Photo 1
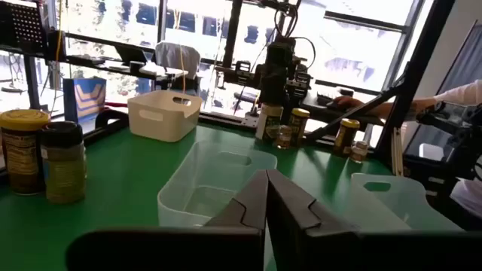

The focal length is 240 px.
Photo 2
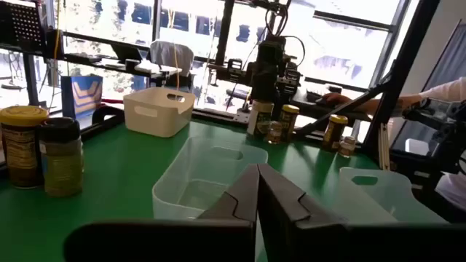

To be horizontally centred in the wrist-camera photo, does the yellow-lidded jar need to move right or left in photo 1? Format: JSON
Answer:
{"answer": "right"}
